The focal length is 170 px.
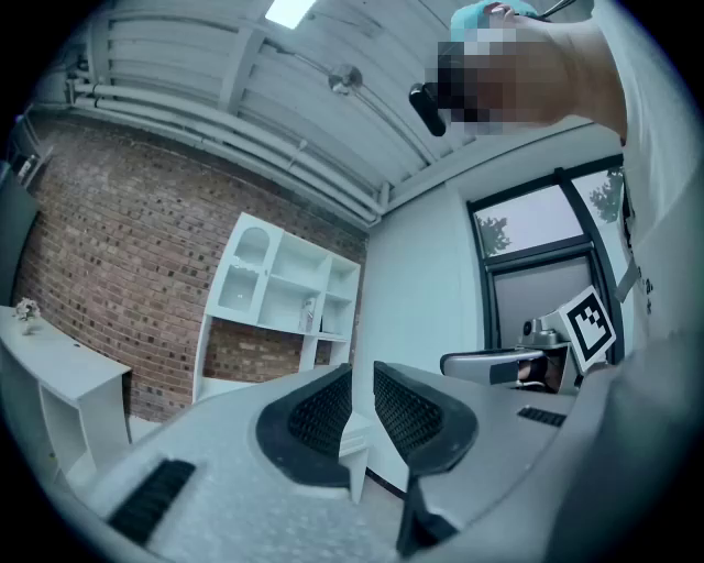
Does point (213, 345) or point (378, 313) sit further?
point (378, 313)

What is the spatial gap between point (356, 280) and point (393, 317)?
0.443 meters

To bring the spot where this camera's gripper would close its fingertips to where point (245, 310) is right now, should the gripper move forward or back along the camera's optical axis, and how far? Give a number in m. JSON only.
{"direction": "forward", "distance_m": 0.731}

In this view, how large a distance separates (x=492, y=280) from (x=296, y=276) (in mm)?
1527

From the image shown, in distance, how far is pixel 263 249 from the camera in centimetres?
96.8

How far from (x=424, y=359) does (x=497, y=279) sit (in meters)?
0.820

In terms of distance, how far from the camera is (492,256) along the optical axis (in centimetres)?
108.4

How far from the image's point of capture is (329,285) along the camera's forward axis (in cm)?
147.4

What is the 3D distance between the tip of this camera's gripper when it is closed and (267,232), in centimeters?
108.8

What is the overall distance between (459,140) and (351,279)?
5.127 ft

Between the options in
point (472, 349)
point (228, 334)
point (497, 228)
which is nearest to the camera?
point (472, 349)

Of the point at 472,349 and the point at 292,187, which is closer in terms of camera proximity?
the point at 472,349

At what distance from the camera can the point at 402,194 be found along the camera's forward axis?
1564 mm

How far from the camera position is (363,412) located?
1.269m

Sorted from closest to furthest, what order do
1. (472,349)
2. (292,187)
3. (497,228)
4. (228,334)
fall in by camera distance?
(472,349), (228,334), (497,228), (292,187)

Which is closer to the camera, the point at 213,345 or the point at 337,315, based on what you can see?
the point at 213,345

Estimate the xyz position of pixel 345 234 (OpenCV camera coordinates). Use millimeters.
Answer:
(-117, -515, 1792)

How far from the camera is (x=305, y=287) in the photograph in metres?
1.116

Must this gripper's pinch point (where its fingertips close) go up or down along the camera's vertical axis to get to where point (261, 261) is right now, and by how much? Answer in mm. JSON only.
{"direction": "up", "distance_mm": 180}

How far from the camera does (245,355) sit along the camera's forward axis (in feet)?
3.305

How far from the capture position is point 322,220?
5.340 feet

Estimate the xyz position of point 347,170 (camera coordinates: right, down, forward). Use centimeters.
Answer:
(-9.9, -114.6, 153.9)

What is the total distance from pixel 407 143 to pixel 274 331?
1.945 metres

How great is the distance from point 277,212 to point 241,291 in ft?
2.716

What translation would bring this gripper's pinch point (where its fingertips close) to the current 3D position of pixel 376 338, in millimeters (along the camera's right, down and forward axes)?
(174, 461, 1347)

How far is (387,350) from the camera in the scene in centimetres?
132.9

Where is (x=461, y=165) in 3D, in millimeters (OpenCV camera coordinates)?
(880, -977, 1096)
